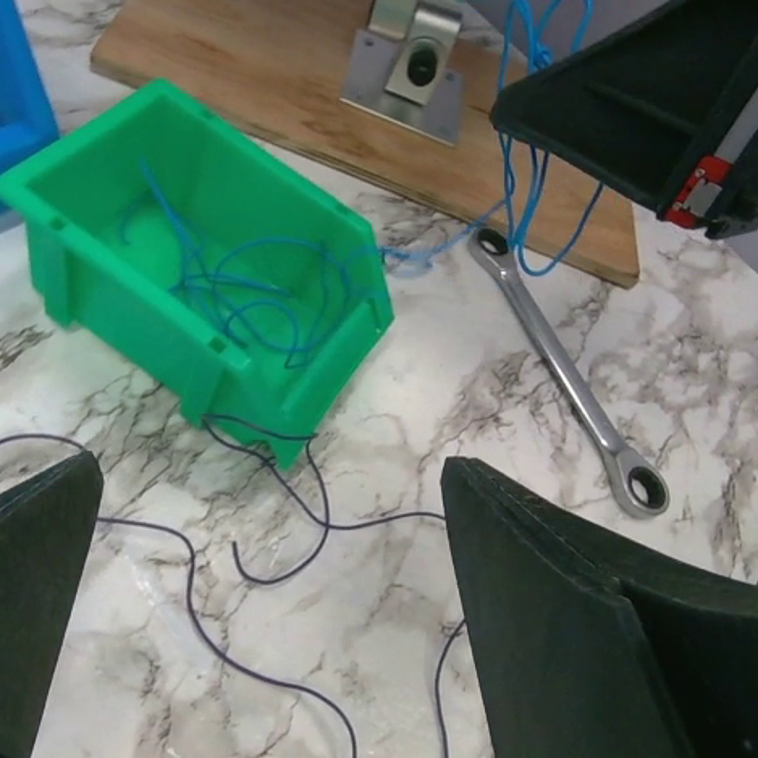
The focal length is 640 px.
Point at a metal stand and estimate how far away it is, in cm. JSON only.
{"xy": [400, 80], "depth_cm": 48.5}
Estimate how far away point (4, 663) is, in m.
0.099
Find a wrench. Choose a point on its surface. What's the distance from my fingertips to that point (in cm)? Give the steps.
Where the fingertips would meet: pixel (274, 475), depth ≈ 14.9 cm
Wrench: pixel (637, 484), depth ≈ 41.1 cm
Forward = object depth - fingertip depth = 41.1 - 14.9 = 26.2 cm
Right of the fingertips ≈ 22.6 cm
Down from the fingertips ≈ 3.9 cm
Straight-line distance = sqrt(forward^2 + right^2 + down^2) = sqrt(26.2^2 + 22.6^2 + 3.9^2) = 34.8 cm
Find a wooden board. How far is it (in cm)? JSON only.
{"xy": [262, 60], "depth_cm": 47.8}
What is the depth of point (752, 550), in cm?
41.6
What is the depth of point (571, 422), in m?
0.419
